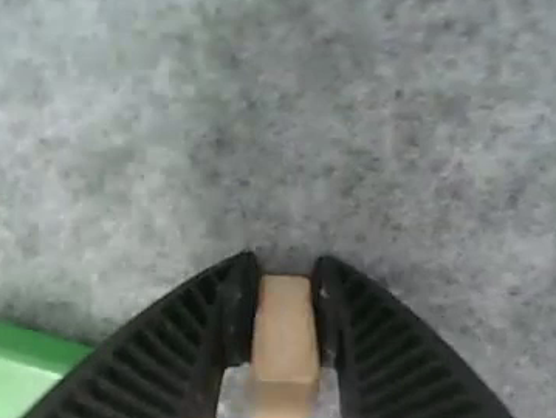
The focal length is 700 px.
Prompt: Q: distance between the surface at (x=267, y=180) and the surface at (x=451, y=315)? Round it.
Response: The distance is about 4 cm.

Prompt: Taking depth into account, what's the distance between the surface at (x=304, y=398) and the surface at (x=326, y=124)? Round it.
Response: It comes to 4 cm.

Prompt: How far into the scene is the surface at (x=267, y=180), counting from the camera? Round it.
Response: Looks like 12 cm.

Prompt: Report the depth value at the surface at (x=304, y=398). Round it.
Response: Its depth is about 11 cm.

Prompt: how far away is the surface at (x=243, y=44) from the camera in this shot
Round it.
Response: 11 cm or so.

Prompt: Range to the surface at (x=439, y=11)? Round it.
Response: The depth is 11 cm.

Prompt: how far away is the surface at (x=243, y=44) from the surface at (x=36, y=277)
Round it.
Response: About 6 cm apart.

